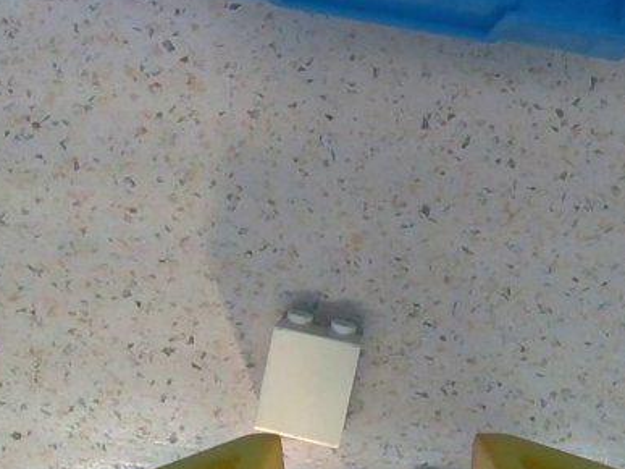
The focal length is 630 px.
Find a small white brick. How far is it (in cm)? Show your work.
Position in the image: (312, 361)
Opposite edges: (296, 438), (319, 327)
Size in the image = sqrt((319 - 296)**2 + (438 - 327)**2) = 113 px
Actual size ~ 4.0 cm
Distance = focal length * actual size / size in the image = 630 * 4.0 / 113 = 22.3 cm
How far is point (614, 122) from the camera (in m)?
0.22
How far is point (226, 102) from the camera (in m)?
0.23
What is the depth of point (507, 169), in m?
0.23
